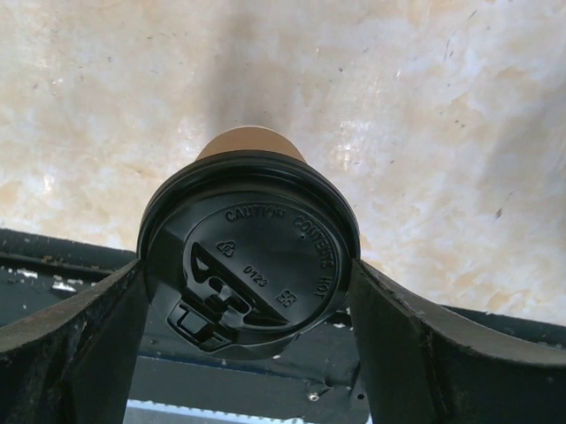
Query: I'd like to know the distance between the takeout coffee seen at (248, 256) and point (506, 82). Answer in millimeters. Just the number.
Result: 218
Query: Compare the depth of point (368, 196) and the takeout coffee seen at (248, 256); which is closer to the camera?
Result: takeout coffee seen at (248, 256)
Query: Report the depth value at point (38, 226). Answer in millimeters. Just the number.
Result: 270
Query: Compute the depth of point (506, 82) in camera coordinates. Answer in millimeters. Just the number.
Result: 252
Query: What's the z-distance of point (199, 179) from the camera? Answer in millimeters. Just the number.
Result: 129
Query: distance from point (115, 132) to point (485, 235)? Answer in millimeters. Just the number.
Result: 277
